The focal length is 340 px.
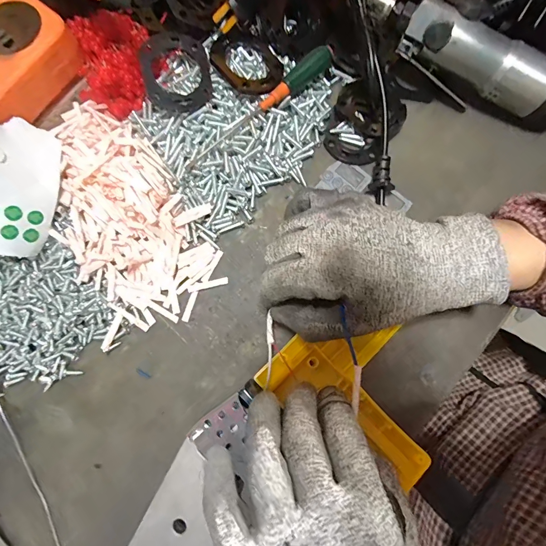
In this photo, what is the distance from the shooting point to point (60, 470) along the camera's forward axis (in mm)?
243

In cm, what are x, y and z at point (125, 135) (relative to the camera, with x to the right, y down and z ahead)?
(-11.2, -10.5, 26.3)

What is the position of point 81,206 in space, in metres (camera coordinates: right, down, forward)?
(-0.141, -0.049, 0.254)

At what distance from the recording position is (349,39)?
0.950 feet

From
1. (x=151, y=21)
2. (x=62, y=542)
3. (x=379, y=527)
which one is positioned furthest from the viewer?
(x=151, y=21)

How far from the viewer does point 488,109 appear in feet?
0.955

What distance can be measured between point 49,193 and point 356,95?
0.844ft

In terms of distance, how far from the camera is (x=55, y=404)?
9.85 inches

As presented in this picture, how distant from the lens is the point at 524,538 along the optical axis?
22.8cm

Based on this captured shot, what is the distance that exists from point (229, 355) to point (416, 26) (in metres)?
0.287

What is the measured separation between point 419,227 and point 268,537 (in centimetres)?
18.7

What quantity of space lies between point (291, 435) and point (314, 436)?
0.012 meters

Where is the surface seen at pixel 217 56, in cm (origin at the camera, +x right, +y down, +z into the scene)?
(-4.3, -16.7, 26.7)

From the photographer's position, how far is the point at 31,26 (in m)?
0.234

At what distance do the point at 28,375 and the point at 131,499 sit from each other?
0.116 m

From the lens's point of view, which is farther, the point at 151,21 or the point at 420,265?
the point at 151,21

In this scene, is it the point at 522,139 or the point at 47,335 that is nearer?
the point at 47,335

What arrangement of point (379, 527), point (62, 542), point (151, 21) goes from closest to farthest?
point (379, 527) < point (62, 542) < point (151, 21)

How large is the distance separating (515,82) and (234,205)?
23.9 centimetres

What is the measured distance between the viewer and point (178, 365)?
25.8 centimetres

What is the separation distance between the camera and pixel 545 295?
0.765 feet

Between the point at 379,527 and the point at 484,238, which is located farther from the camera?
the point at 484,238

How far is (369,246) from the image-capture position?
7.81 inches
